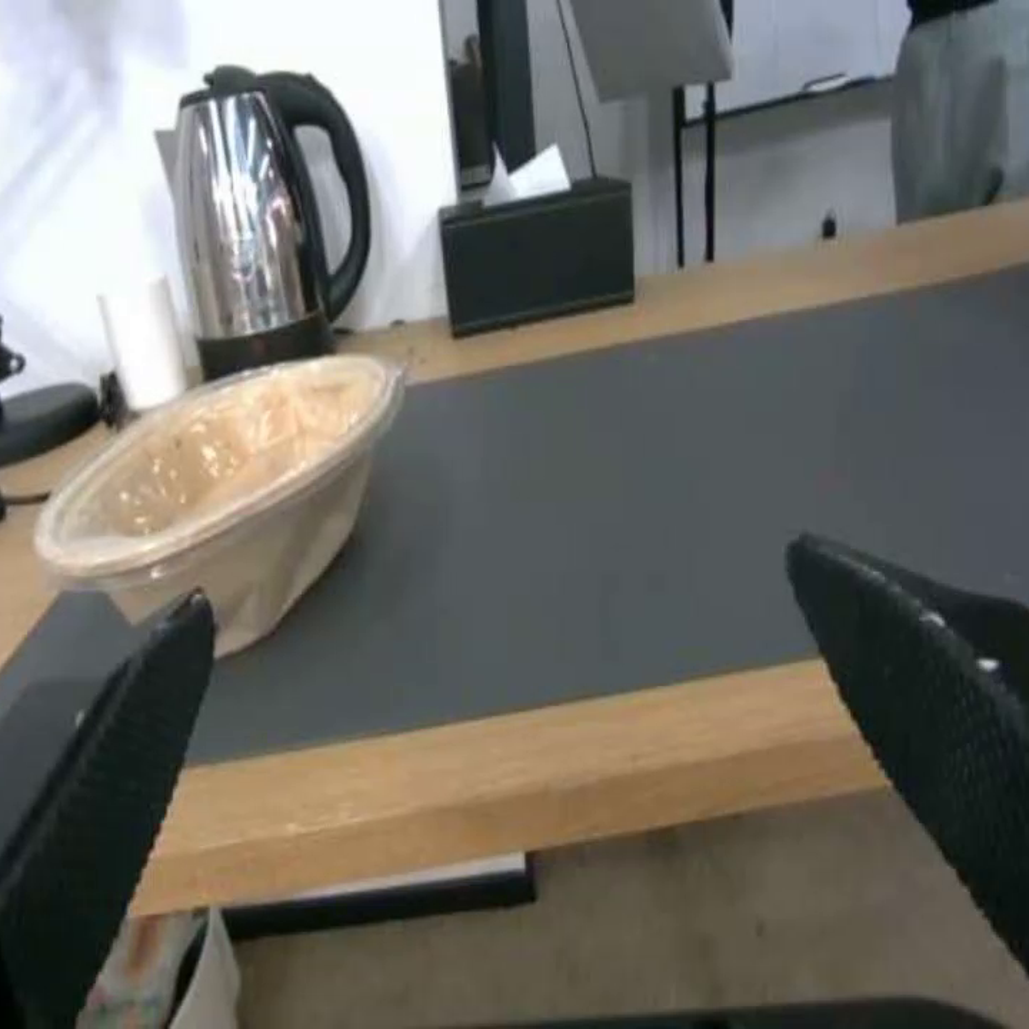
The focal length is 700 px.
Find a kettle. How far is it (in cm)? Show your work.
Pixel: (265, 295)
Edge pixels: (177, 229), (368, 199)
Apparent span = √((368 - 177)² + (229 - 199)²) = 193 px
Real span ≈ 20.1 cm
Depth = focal length × real span / apparent span = 700 × 20.1 / 193 = 72.9 cm
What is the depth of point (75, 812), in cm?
7.6
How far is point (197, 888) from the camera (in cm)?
23.2
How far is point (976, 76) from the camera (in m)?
0.976
